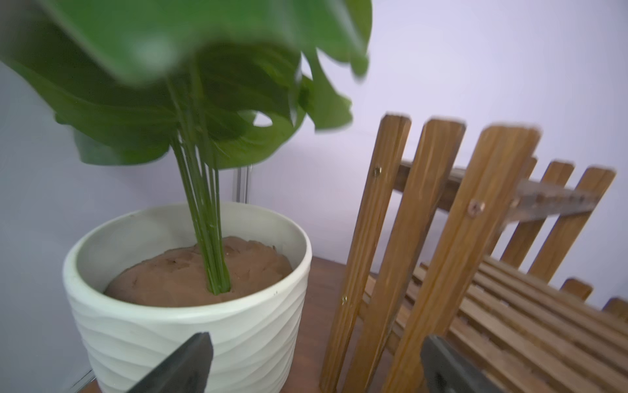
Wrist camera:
Input: How far away is the white ribbed pot at (190, 323) from the hand's fingertips? Answer in metres.
Output: 0.097 m
